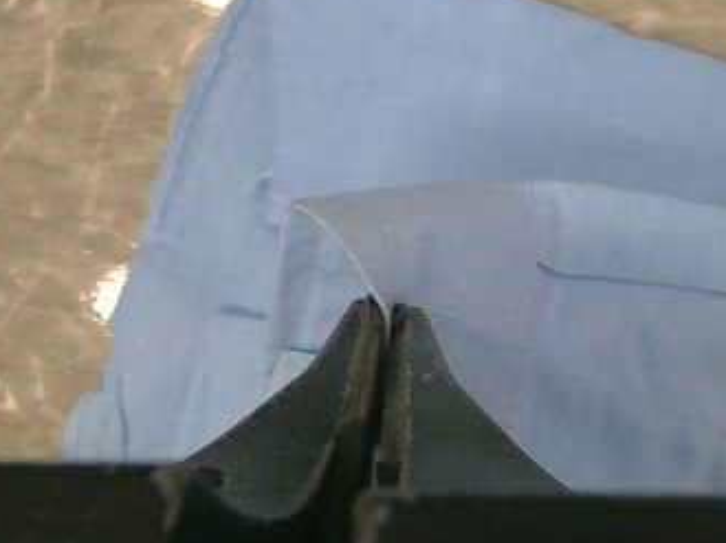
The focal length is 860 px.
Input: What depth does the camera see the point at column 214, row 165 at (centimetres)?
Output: 30
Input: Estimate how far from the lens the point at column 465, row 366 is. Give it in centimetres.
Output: 27
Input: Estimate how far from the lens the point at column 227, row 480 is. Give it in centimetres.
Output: 8
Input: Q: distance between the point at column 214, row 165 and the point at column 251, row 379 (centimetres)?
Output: 7
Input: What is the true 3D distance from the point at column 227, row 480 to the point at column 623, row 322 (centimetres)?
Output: 22
